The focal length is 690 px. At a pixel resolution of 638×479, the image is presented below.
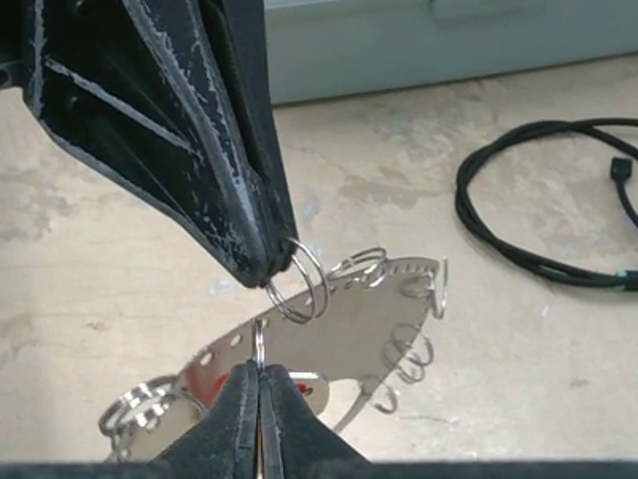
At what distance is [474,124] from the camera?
58.2 centimetres

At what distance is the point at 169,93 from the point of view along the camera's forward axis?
0.165m

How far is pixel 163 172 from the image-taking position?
18.1cm

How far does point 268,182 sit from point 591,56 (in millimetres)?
541

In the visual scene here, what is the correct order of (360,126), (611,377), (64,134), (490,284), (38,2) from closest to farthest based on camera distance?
(38,2)
(64,134)
(611,377)
(490,284)
(360,126)

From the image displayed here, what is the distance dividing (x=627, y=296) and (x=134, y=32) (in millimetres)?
401

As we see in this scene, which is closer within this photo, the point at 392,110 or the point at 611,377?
the point at 611,377

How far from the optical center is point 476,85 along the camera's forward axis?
0.616 meters

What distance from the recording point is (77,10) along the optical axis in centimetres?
16.5

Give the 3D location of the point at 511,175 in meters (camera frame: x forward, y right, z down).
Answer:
(0.542, 0.147, -0.049)

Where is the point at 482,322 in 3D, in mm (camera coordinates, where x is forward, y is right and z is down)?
(455, 105, 53)

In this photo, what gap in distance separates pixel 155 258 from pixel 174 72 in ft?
1.152

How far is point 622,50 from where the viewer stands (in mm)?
629

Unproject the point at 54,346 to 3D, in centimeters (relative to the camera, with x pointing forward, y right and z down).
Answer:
(44.2, -17.4, 7.0)

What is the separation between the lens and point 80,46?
0.173 m

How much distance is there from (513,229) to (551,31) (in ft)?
0.629

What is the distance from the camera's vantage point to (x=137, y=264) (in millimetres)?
486

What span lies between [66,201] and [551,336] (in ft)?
1.194

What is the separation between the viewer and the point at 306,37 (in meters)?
0.535

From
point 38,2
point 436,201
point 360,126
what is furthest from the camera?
point 360,126

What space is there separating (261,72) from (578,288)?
364 mm

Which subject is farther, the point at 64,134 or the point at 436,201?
the point at 436,201

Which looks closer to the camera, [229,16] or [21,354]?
[229,16]
